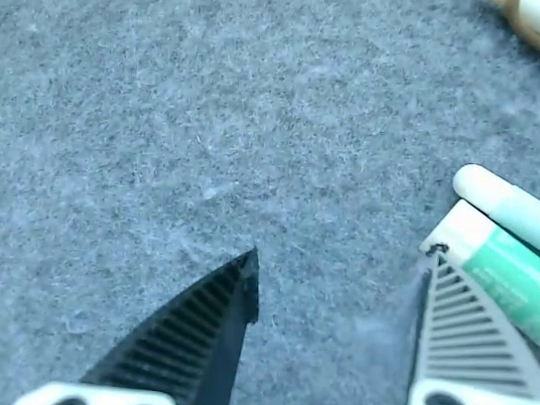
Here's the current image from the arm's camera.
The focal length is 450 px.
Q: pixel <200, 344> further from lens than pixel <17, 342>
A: Nope
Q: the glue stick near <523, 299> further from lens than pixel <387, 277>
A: Nope
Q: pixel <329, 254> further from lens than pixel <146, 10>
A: Nope
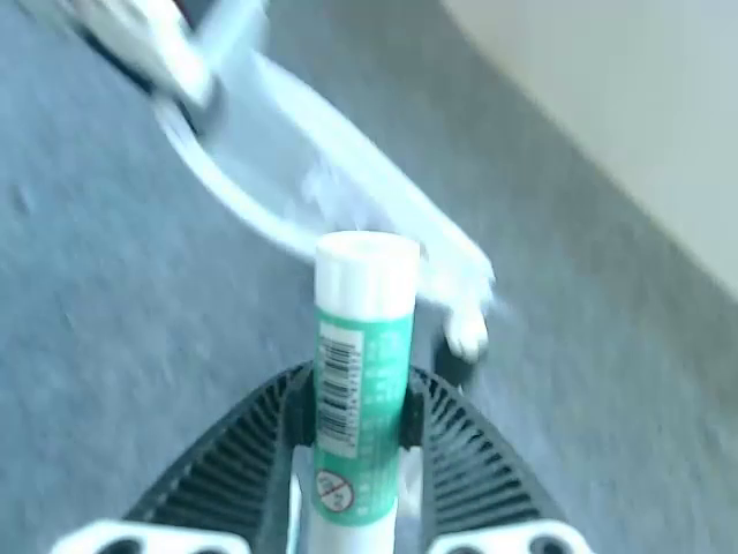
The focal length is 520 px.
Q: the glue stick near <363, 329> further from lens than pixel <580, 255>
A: Nope
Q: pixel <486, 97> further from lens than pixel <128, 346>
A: Yep
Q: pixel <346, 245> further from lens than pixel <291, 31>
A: Nope
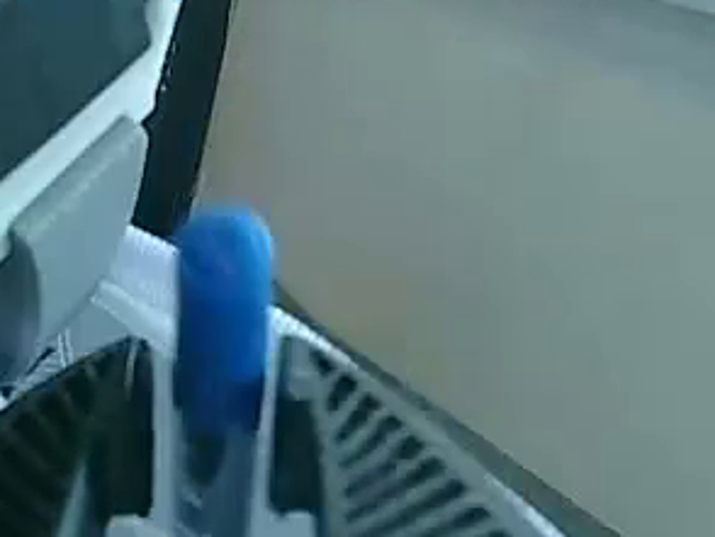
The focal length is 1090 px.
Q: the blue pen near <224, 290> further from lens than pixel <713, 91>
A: Nope
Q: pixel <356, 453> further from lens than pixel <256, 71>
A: Nope
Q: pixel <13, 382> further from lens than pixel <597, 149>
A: Nope
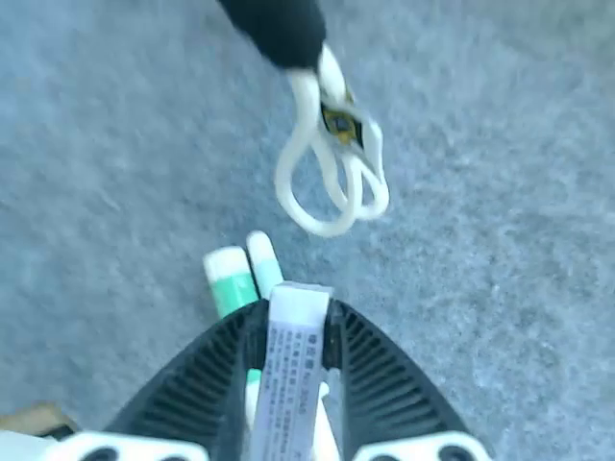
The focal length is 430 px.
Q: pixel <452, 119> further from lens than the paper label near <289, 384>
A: Yep
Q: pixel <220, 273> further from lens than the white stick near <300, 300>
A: Yep
